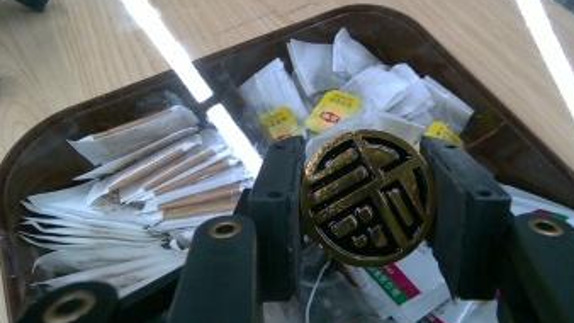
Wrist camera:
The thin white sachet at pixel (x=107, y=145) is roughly 0.015 m across.
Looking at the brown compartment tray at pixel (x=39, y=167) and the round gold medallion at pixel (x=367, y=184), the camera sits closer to the round gold medallion.
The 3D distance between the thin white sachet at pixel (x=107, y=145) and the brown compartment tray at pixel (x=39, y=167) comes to 0.033 m.
